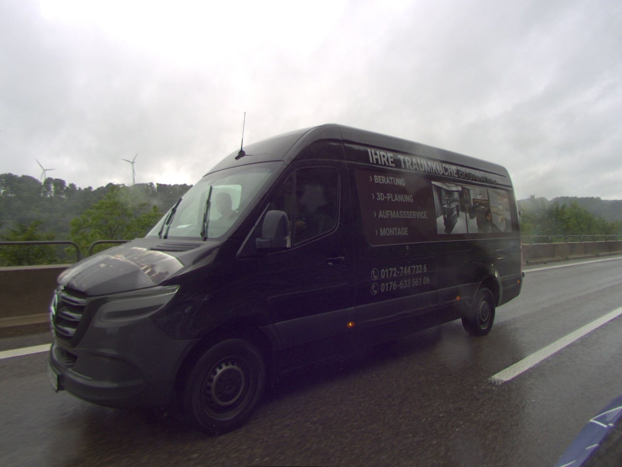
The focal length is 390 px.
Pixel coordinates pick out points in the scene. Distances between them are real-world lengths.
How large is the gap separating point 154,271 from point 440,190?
3616 millimetres

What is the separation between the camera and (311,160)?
348cm

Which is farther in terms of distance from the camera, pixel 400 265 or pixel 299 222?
pixel 400 265

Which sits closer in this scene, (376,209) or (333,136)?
(333,136)

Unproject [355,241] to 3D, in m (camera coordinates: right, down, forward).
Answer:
(0.43, 0.07, 3.71)

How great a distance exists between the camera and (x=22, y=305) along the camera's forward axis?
18.6ft

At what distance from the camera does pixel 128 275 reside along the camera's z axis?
3064mm

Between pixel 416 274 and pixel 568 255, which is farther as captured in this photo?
pixel 568 255

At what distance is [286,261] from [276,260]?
0.32 feet

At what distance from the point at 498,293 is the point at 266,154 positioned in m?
4.39

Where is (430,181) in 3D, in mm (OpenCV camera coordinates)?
(1466, -622, 4830)

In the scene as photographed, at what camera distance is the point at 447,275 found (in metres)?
4.91

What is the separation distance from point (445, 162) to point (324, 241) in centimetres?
246

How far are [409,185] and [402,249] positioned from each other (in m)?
0.77

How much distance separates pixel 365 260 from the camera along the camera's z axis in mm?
4002

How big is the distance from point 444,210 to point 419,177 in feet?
2.04

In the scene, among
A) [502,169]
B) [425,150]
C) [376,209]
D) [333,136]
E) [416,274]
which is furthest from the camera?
[502,169]

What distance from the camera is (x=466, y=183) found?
5.51m

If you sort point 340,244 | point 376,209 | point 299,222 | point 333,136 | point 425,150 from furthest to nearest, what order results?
point 425,150 > point 376,209 > point 333,136 > point 340,244 > point 299,222

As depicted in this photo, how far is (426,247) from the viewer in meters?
4.57

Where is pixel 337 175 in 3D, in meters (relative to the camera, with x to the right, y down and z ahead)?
(0.27, -0.57, 3.95)

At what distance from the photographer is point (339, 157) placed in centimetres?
388

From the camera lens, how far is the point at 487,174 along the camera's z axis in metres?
5.94
